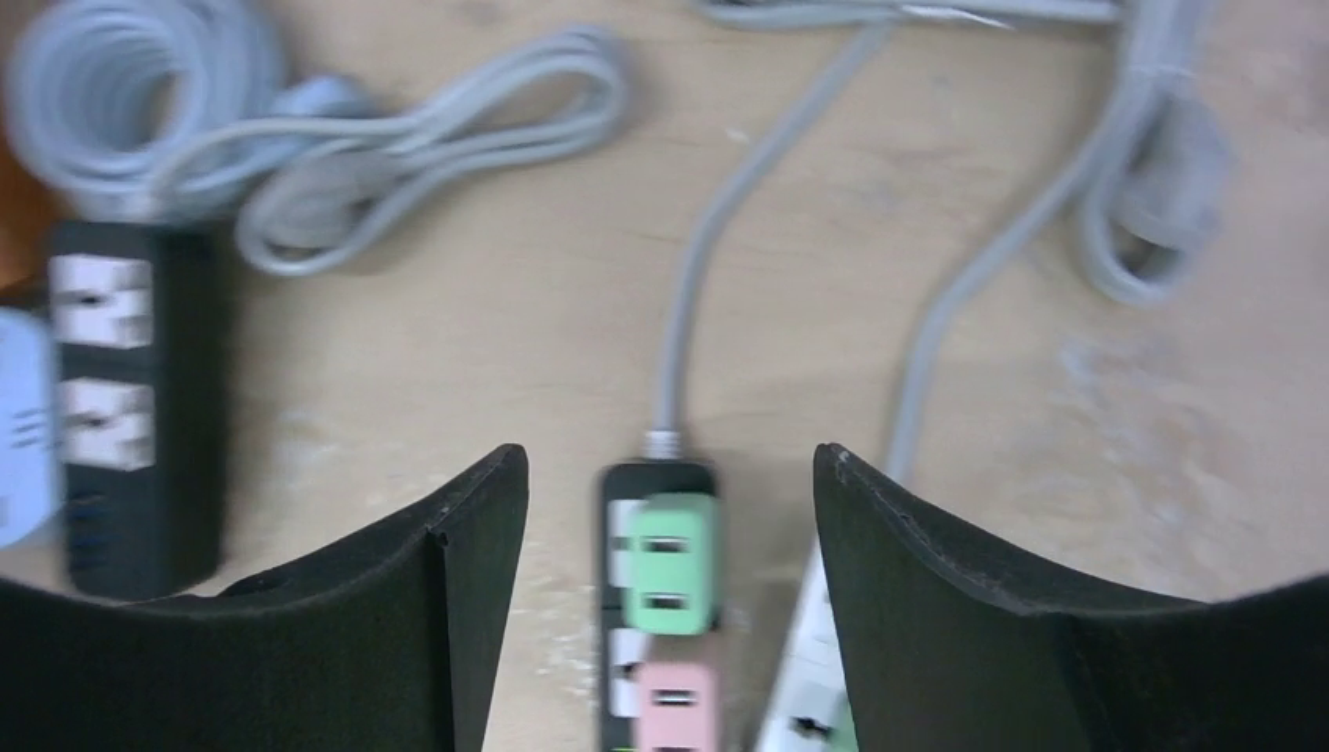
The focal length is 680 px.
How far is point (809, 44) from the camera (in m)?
0.301
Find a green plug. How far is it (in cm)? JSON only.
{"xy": [671, 533], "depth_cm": 21.7}
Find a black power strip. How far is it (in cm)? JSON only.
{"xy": [140, 317], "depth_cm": 26.3}
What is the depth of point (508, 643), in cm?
29.8
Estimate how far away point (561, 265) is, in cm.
30.5
